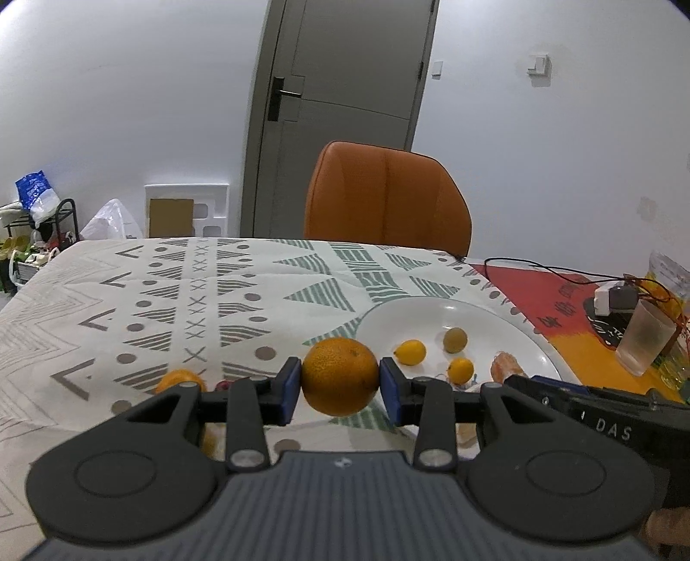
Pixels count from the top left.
Q1. Are the camera and the point at (295,208) less than 300cm apart? Yes or no?
A1. yes

Q2. In this picture, how far from the camera is the charger seen at (614,297)?
A2. 46.0cm

Q3. Tell me the distance between the camera and the point at (530,65).
A3. 79.5cm

Q4. Please estimate how far the point at (456,99) lies from the orange chair seen at (385,199).
A4. 90.0cm

Q5. Less than 70cm between the lens and the point at (444,373)? Yes or no?
A5. yes

Q6. Need depth of the white plate seen at (497,319) from the camera.
A6. 32.4cm

